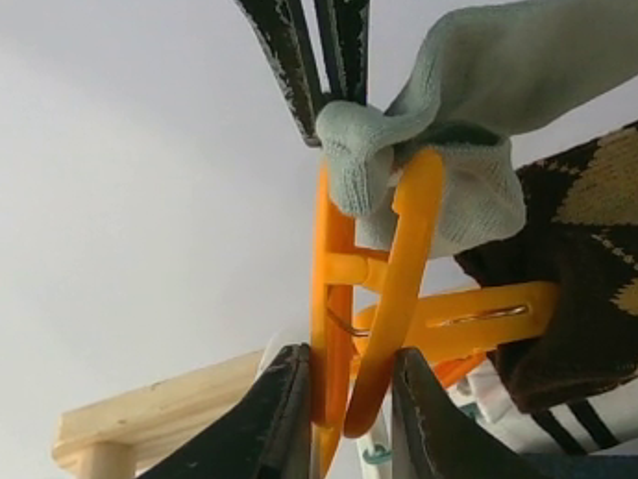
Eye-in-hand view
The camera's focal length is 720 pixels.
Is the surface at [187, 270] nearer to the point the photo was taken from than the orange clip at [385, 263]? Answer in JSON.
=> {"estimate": false}
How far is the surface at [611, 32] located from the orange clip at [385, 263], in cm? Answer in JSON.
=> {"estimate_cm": 6.5}
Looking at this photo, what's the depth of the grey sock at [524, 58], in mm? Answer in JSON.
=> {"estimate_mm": 142}
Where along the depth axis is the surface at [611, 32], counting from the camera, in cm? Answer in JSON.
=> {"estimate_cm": 14.5}
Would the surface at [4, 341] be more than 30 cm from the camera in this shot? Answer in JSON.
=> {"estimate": true}
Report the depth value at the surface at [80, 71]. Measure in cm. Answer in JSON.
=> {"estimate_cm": 50.8}
